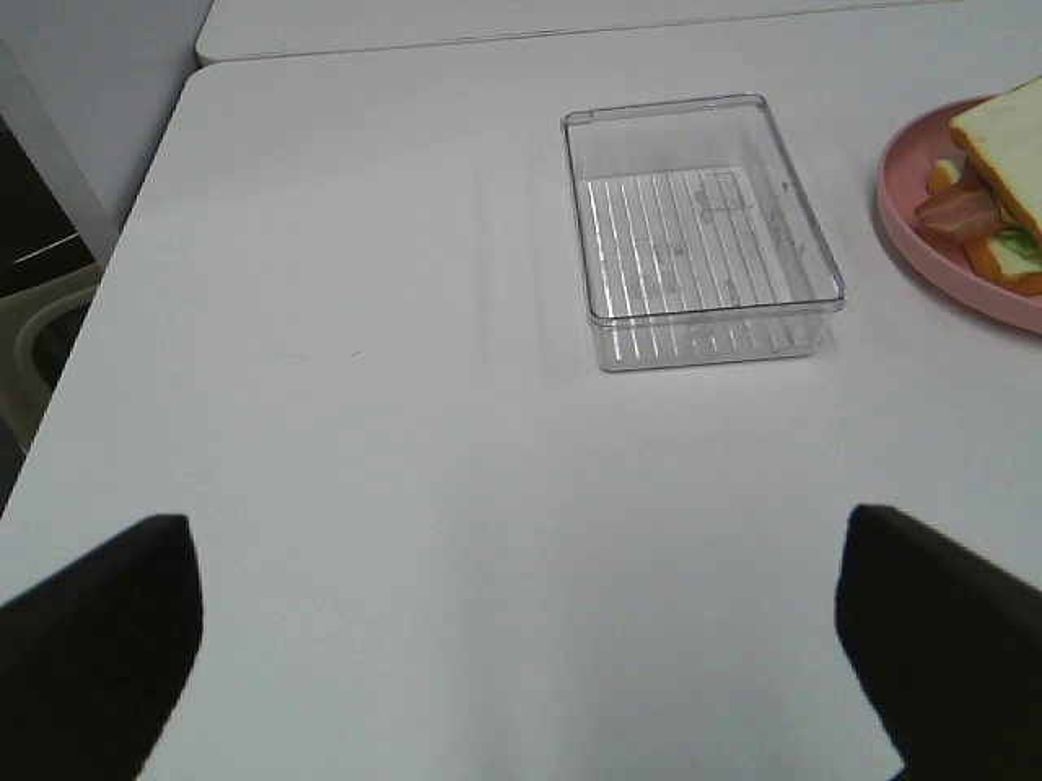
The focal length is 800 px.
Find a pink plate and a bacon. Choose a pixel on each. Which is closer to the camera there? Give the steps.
Pink plate: at (920, 142), depth ≈ 54.1 cm
Bacon: at (964, 212), depth ≈ 46.7 cm
Compare the depths: 46.7 < 54.1
Answer: bacon
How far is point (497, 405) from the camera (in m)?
0.445
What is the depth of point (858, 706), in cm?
33.3
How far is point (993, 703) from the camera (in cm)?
8.7
